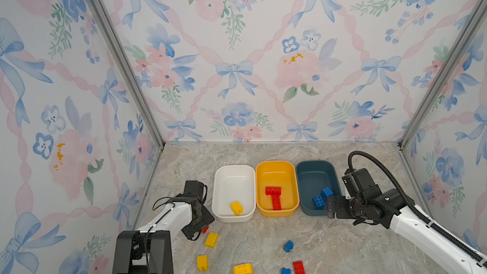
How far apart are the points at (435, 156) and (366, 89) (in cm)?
39.7
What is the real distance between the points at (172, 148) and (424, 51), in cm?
111.6
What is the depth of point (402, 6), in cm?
81.6
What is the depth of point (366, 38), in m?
0.893
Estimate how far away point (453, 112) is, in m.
0.958
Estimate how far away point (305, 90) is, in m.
1.054
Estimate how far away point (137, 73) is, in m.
0.984
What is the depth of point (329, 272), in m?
0.857
